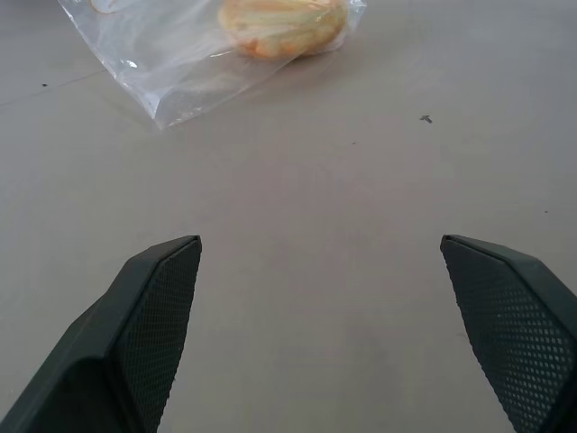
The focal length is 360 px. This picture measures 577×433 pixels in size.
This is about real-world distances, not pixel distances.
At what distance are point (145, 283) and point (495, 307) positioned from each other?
0.074 metres

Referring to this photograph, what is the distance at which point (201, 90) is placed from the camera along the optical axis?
235mm

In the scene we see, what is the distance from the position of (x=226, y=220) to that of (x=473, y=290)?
0.115 metres

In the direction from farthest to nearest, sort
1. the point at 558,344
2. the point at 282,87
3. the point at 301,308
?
the point at 282,87 → the point at 301,308 → the point at 558,344

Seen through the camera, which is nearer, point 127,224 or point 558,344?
point 558,344

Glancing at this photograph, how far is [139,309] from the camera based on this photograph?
0.063 m

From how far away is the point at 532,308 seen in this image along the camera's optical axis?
0.066 meters

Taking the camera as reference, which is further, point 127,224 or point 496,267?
point 127,224

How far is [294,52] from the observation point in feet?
0.815

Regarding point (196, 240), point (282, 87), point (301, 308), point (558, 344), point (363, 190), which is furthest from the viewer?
point (282, 87)

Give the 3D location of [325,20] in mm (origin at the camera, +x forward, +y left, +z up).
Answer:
(244, -26, 136)

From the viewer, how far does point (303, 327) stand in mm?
131

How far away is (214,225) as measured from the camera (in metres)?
0.170

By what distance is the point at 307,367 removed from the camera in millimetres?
117

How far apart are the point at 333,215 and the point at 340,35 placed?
0.180 m

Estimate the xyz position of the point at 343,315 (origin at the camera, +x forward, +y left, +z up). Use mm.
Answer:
(135, -21, -37)

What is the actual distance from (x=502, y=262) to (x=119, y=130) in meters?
0.220

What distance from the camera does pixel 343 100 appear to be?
23.7 centimetres

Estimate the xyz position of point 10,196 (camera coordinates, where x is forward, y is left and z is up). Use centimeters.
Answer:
(18.8, 14.9, 1.1)

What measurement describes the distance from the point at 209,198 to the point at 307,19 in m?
0.148

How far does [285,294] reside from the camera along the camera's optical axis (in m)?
0.142

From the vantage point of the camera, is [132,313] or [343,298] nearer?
[132,313]
